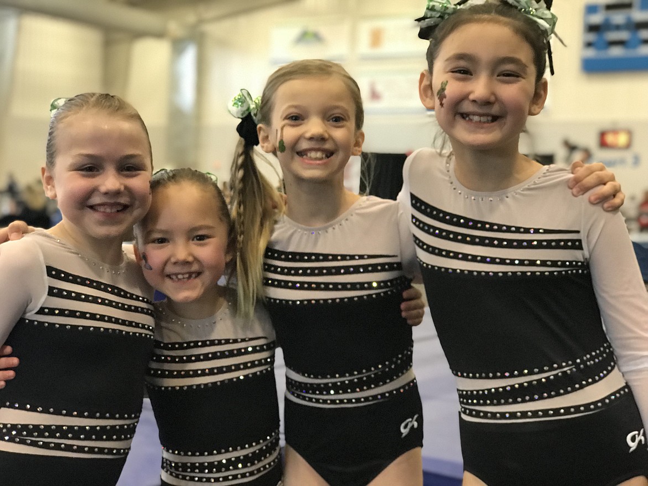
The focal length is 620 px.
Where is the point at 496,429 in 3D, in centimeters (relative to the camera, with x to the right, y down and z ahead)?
(37, 40, 133)

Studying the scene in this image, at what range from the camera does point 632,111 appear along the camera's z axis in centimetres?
594

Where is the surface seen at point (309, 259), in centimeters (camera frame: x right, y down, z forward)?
(-4, 4, 161)

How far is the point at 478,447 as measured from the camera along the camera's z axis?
1360 millimetres

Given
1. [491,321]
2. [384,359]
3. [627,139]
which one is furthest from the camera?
[627,139]

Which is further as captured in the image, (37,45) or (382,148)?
(37,45)

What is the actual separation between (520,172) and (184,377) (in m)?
0.94

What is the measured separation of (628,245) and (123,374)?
1149mm

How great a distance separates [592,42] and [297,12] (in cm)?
355

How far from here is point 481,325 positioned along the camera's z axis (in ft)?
4.45

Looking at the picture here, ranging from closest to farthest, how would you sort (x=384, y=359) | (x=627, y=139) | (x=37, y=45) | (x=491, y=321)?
(x=491, y=321)
(x=384, y=359)
(x=627, y=139)
(x=37, y=45)

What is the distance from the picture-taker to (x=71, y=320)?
4.50ft

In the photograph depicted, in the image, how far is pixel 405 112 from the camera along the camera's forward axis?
7032mm

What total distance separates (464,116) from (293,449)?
0.94 m

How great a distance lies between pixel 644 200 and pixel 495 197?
5.18 metres

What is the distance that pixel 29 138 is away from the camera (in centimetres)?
862

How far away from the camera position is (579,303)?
4.33 ft

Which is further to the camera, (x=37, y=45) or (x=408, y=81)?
(x=37, y=45)

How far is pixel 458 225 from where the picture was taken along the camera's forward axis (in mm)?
1403

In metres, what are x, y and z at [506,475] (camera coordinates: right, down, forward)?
(0.39, 0.50, 1.32)

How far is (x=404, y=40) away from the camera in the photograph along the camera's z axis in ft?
23.0

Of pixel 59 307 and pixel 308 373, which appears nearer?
pixel 59 307

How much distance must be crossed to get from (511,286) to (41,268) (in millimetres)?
1027
